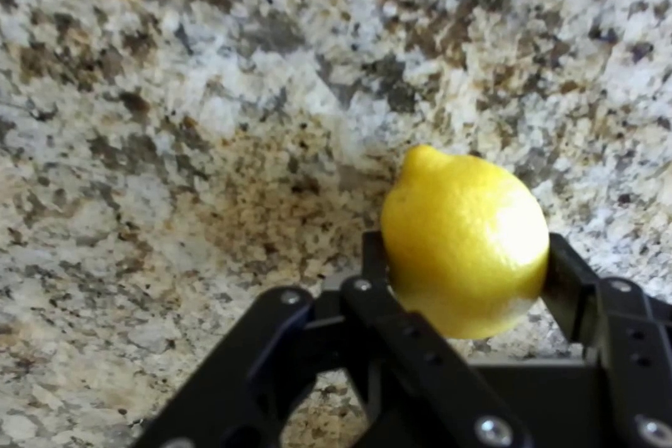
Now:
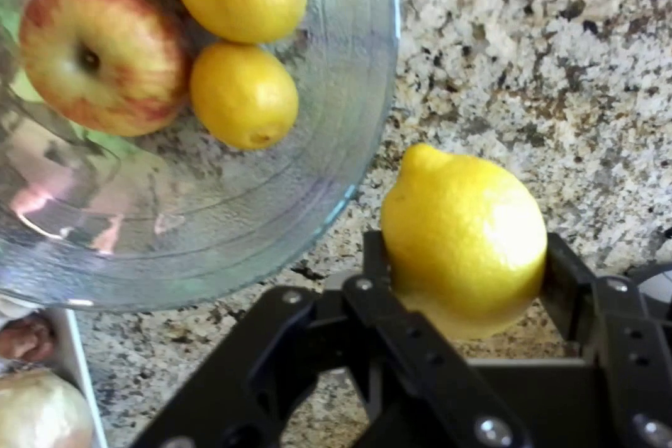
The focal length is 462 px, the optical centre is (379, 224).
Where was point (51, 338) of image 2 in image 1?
out of view
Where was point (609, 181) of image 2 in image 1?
hidden
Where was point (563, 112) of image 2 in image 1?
[461, 49]
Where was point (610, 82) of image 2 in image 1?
[565, 8]
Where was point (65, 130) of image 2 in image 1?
out of view
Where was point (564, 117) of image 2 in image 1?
[460, 60]
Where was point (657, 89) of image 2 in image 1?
[648, 49]
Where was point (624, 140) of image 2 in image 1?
[565, 138]
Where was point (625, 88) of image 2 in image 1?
[591, 29]
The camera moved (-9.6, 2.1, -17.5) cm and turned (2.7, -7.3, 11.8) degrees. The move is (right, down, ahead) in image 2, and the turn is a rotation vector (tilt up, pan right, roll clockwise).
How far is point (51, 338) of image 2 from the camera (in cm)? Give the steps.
Match in image 1: out of view, so can't triangulate
Estimated depth: about 36.1 cm
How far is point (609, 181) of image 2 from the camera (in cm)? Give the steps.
Match in image 1: hidden, so can't triangulate
Estimated depth: about 35.7 cm
